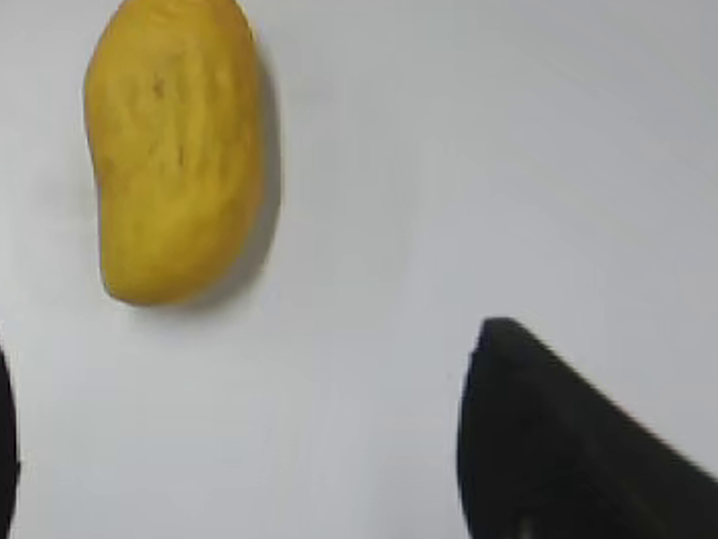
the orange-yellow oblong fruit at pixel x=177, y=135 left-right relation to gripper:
left
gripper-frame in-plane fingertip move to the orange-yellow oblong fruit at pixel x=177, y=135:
left 0.7 inches, down 1.6 inches
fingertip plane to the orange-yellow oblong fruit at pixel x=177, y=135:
8.0 inches
